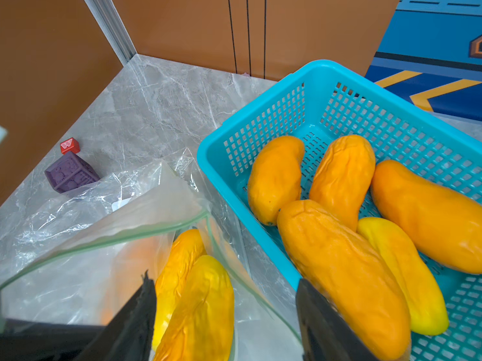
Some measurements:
Query: The purple cube seen at (x=70, y=177) never gets reached by a sideways scan starting at the image centre if the scan goes which way, right or left?
Result: right
Query: The arm must reach the mango, starting from the purple cube seen at (x=70, y=177); which direction across the image is that, left or right?
Result: right
Query: For a time-of-flight sensor at the lens, would the purple cube seen at (x=70, y=177) or the mango return its echo later? Answer the purple cube seen at (x=70, y=177) or the mango.
Result: the purple cube
Query: When a scanner sweeps this picture from top to bottom, does it reach the mango earlier than the purple cube seen at (x=70, y=177)?
Result: no
Query: If the image were displayed upside down on a monitor, which of the purple cube seen at (x=70, y=177) or the mango would a viewer see further down the screen?
Result: the purple cube
